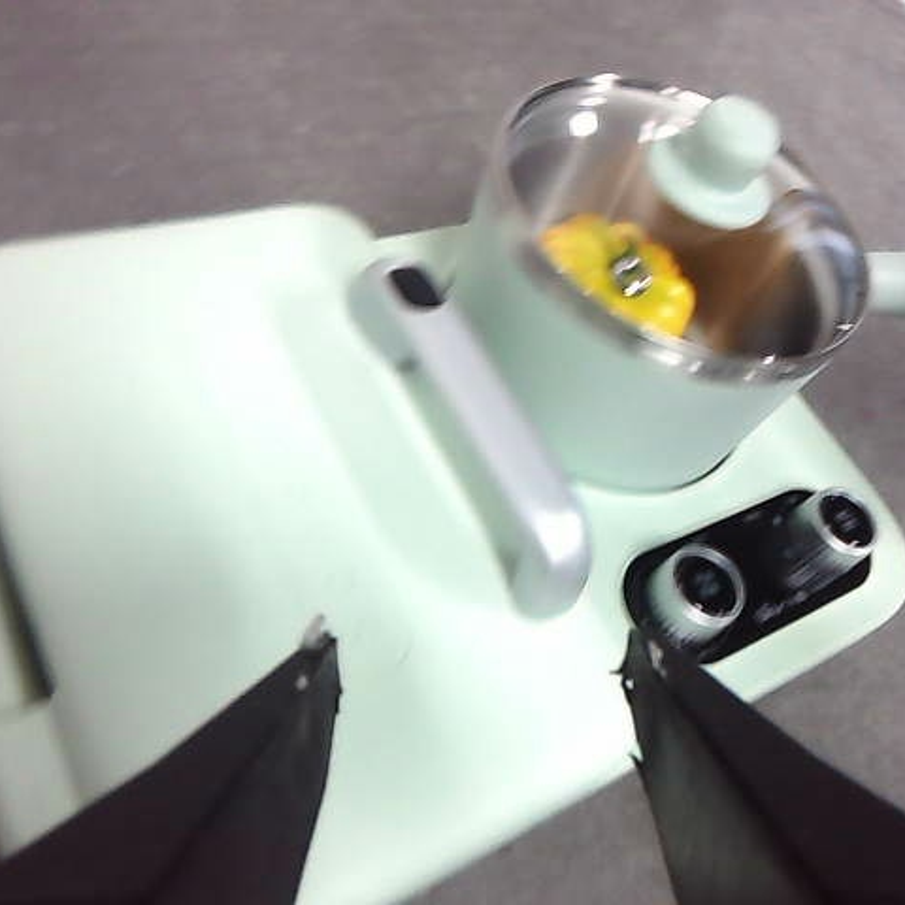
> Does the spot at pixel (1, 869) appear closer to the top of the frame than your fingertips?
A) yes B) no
B
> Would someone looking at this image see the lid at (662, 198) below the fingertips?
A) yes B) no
B
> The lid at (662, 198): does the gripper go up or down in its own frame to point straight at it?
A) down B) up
B
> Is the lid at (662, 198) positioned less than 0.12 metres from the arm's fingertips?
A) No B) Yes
A
